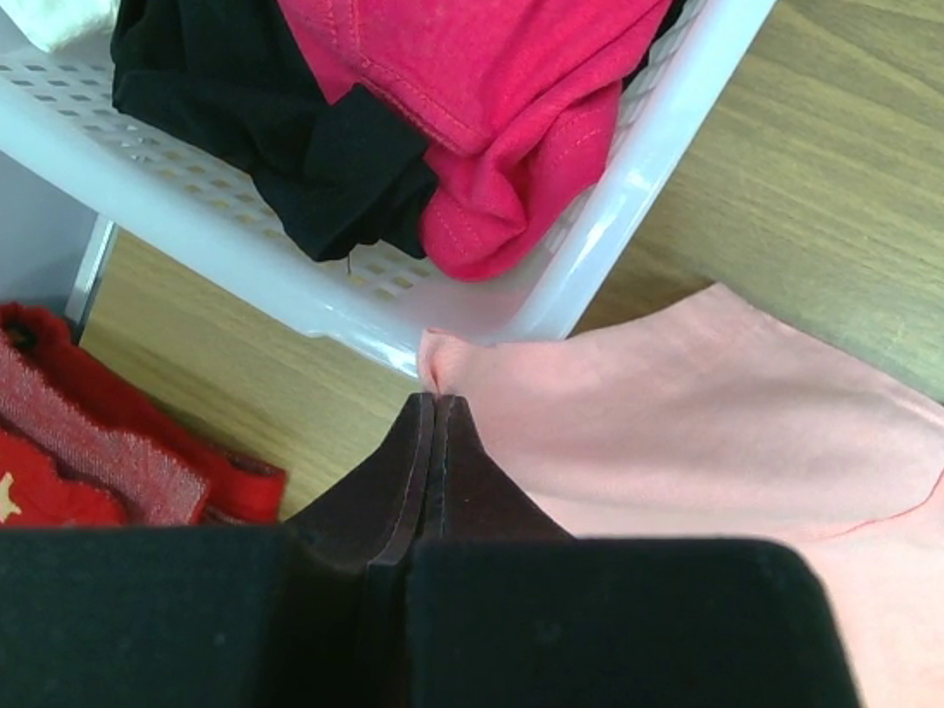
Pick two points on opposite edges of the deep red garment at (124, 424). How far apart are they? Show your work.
Physical size ≈ 4.5 cm
Edge pixels: (88, 478), (144, 396)
Size in pixels = √((144 − 88)² + (478 − 396)²) = 99 px
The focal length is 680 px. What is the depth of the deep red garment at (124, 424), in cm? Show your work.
Depth = focal length × physical size ÷ size in pixels = 680 × 4.5 ÷ 99 = 30.9 cm
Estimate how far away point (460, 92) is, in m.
0.19
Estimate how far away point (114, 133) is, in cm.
22.7
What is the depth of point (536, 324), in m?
0.18
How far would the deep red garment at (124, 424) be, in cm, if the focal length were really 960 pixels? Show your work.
Depth = focal length × physical size ÷ size in pixels = 960 × 4.5 ÷ 99 = 43.6 cm
